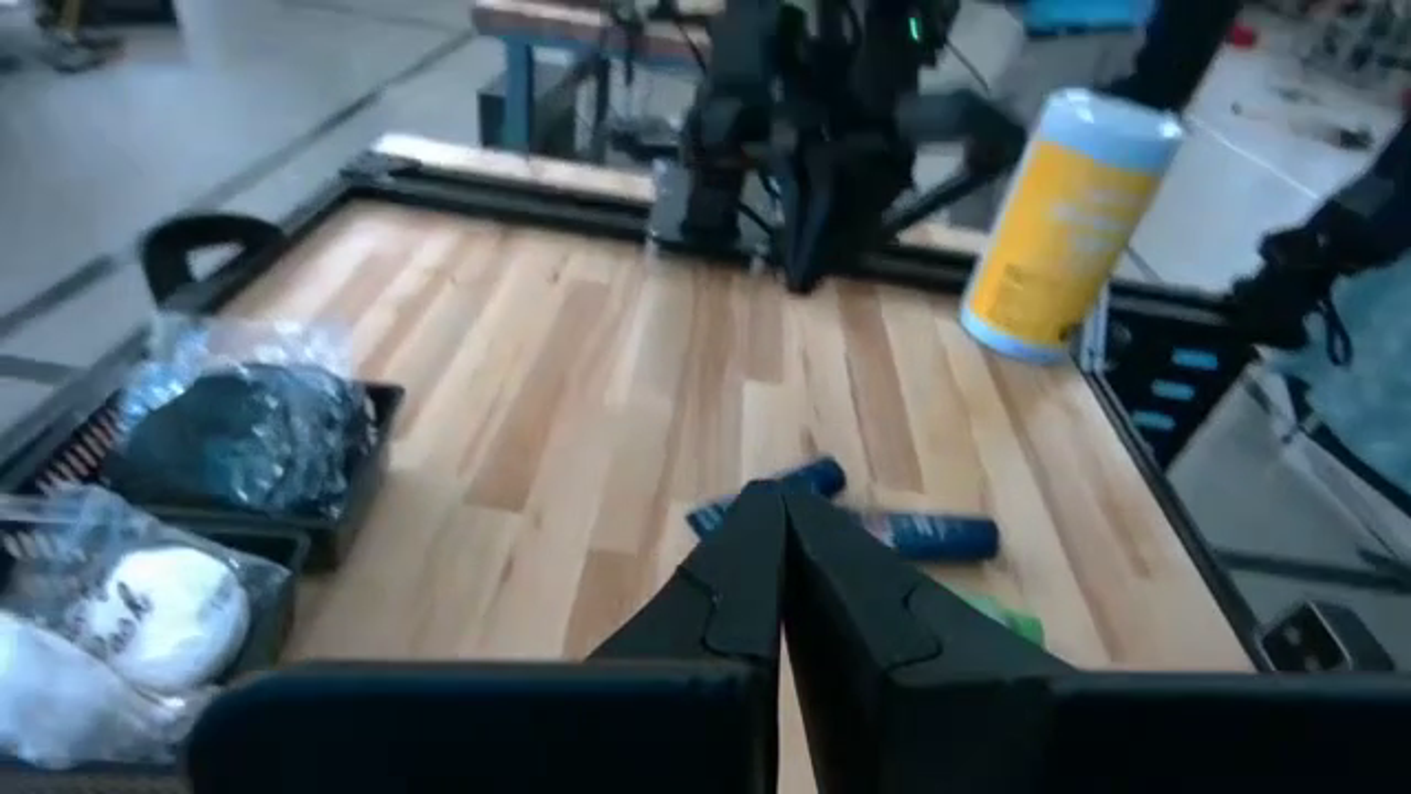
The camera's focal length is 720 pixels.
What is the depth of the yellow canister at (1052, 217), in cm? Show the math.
Actual size ≈ 10.8 cm
Opposite edges: (1007, 196), (1122, 250)
Size in pixels = sqrt((1122 - 1007)^2 + (250 - 196)^2) = 127 px
Depth = focal length * actual size / size in pixels = 720 * 10.8 / 127 = 61.2 cm
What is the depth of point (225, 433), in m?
0.384
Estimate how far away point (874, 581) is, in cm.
7.2
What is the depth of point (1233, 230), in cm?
338.2
